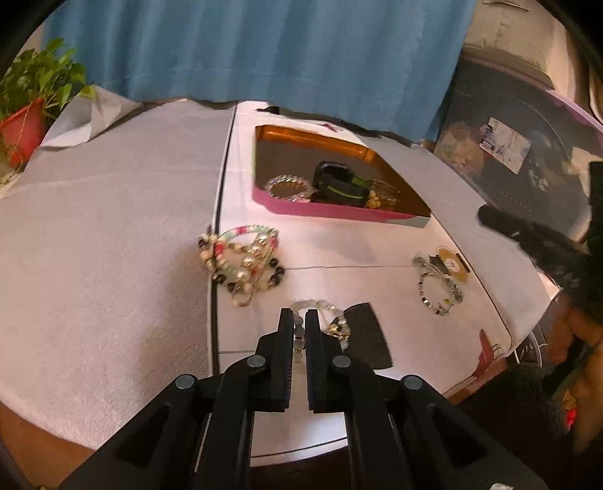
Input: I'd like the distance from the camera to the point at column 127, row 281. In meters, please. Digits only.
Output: 0.14
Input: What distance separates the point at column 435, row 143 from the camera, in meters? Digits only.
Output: 0.69
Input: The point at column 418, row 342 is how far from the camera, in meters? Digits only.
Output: 0.17
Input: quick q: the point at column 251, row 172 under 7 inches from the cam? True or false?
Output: false
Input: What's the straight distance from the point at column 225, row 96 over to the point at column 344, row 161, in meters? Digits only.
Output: 0.36
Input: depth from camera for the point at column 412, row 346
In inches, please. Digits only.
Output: 6
